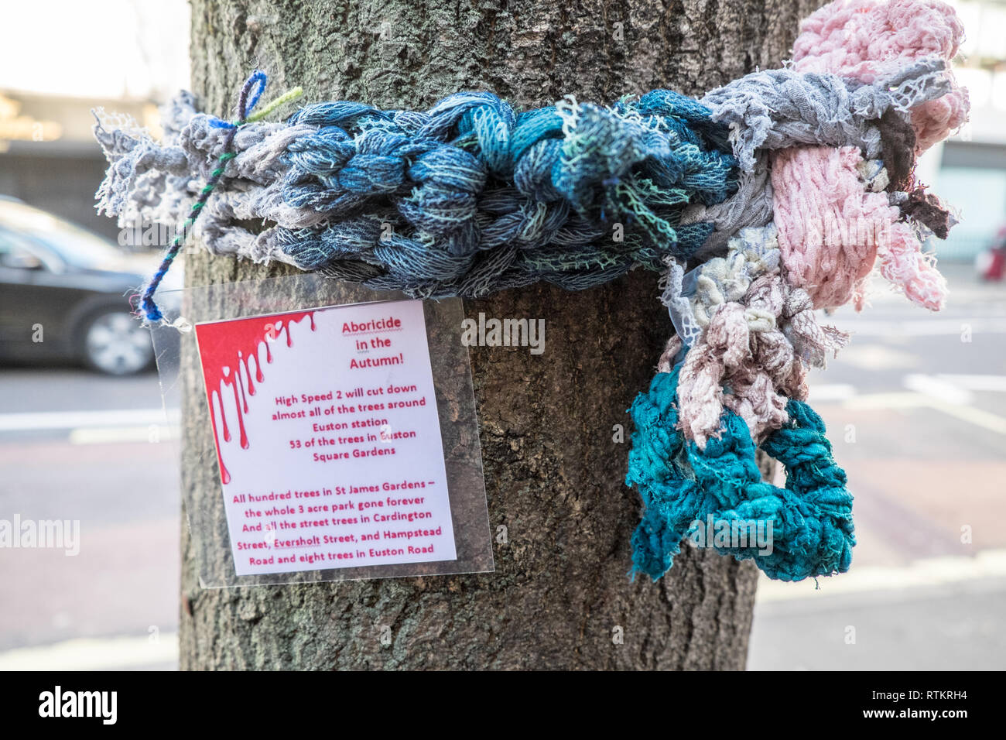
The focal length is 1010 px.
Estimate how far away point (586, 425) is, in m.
0.524
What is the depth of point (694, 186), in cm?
46.1
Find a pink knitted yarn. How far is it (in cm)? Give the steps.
Pixel: (844, 231)
Endpoints: (774, 162), (936, 309)
Size in pixels = sqrt((936 - 774)^2 + (309 - 162)^2) = 219 px
Real size: about 10.1 cm
Distance from the camera = focal length * real size / size in pixels = 1010 * 10.1 / 219 = 46.6 cm
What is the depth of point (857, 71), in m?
0.475
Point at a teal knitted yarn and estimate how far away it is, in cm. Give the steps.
Pixel: (738, 491)
Endpoints: (630, 454), (851, 529)
Size in pixels = sqrt((851 - 630)^2 + (529 - 454)^2) = 233 px
Real size: about 10.7 cm
Distance from the camera = focal length * real size / size in pixels = 1010 * 10.7 / 233 = 46.4 cm
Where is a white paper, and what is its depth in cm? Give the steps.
Pixel: (327, 438)
Endpoints: (289, 313), (367, 565)
Size in pixels = sqrt((367 - 289)^2 + (565 - 313)^2) = 264 px
Real size: about 13.7 cm
Distance from the camera = focal length * real size / size in pixels = 1010 * 13.7 / 264 = 52.4 cm
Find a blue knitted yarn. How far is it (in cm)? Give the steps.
Pixel: (502, 190)
Endpoints: (289, 203), (735, 178)
Size in pixels = sqrt((735 - 289)^2 + (203 - 178)^2) = 447 px
Real size: about 19.8 cm
Distance from the camera = focal length * real size / size in pixels = 1010 * 19.8 / 447 = 44.7 cm
